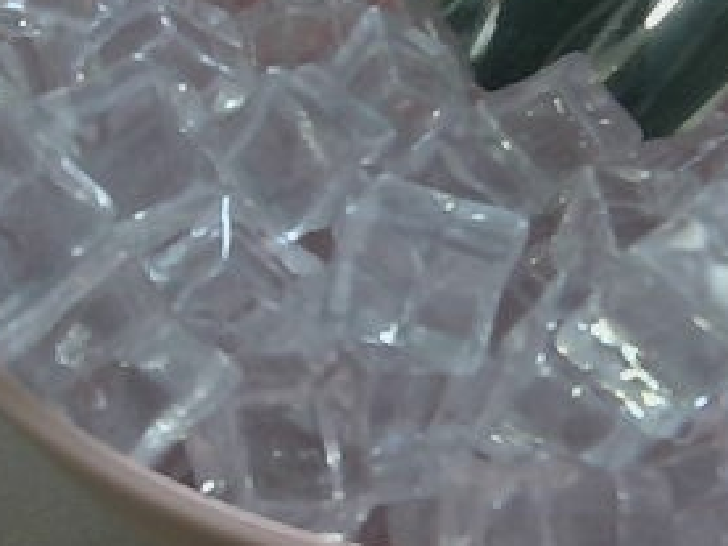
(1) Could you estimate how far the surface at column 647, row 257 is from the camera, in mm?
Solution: It's 180 millimetres away.
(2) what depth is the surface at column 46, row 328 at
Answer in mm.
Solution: The surface at column 46, row 328 sits about 154 millimetres away.
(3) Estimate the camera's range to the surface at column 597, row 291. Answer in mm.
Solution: 179 millimetres, roughly.
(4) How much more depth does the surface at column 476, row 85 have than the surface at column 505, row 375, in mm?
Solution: Something like 52 millimetres.
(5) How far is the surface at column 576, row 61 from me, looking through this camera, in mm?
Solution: Estimated at 211 millimetres.
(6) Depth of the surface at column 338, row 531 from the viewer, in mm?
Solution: 148 millimetres from the camera.
